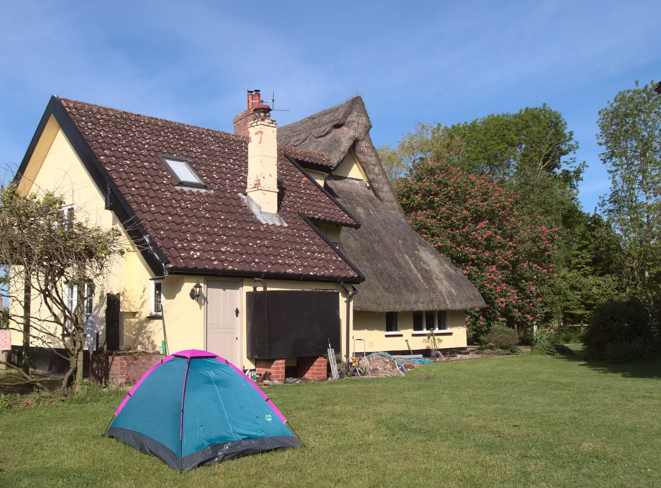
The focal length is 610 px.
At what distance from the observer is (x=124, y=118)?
633 inches

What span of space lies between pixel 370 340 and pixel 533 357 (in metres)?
6.29

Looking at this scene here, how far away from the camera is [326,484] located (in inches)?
242

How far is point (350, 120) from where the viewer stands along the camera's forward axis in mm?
23891

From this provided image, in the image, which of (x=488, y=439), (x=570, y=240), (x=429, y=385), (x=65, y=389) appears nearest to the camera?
(x=488, y=439)

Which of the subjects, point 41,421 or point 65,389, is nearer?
point 41,421

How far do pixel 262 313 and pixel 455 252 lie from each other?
14.2 meters

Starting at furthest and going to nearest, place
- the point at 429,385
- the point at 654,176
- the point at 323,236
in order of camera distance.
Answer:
the point at 654,176 > the point at 323,236 > the point at 429,385

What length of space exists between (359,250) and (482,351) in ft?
25.4

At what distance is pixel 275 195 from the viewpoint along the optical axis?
15.5 metres

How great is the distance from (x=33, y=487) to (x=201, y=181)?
32.3 ft

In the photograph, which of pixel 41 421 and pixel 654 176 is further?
pixel 654 176

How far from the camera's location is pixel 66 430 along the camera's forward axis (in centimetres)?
841

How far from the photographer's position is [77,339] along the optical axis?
11055 millimetres

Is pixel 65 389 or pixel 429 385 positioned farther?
pixel 429 385

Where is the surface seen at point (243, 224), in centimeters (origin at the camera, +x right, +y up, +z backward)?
(-205, 46, -1441)

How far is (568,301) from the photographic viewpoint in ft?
113

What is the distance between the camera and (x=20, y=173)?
55.4ft

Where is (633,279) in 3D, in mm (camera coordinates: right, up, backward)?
(16173, -1910, -32750)

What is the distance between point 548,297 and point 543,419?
20.0 metres

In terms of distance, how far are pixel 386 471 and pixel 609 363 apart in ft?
46.6

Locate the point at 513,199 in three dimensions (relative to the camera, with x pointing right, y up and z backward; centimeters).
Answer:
(827, 203, -2773)

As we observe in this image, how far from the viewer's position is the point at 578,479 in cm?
625
